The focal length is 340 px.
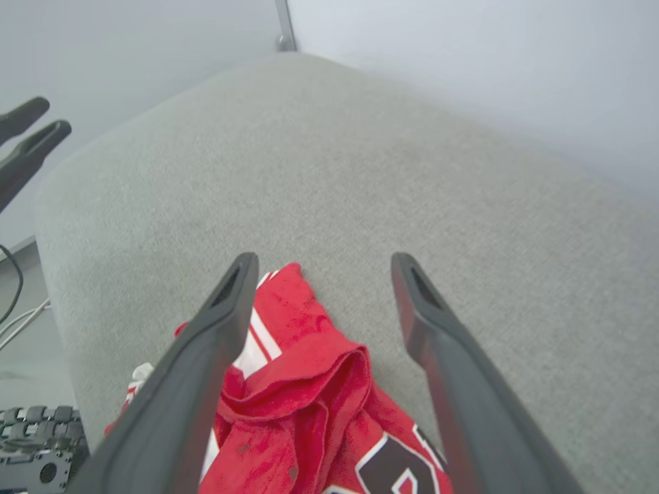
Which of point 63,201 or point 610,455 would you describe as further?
point 63,201

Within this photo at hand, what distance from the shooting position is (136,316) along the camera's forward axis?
30.1cm

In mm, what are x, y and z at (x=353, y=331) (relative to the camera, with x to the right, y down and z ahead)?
(18, 63, 256)

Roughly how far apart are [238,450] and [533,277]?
0.243 metres

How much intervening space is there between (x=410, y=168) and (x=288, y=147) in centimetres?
14.9

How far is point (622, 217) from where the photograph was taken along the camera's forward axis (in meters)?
0.302

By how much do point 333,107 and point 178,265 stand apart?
29.4 cm

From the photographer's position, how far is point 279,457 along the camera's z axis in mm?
174

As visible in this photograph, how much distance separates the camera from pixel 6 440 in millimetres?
424

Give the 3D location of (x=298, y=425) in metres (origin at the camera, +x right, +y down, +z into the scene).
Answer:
(-0.017, 0.098, 0.183)

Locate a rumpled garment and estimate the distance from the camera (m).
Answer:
(301, 405), 0.181 m

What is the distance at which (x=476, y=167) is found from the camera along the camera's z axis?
0.357 m

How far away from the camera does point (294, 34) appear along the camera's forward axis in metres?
0.938

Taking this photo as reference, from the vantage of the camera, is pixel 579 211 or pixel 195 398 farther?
pixel 579 211

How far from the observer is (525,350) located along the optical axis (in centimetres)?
23.2

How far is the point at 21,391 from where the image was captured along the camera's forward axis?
2.083ft

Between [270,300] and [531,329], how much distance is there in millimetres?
193
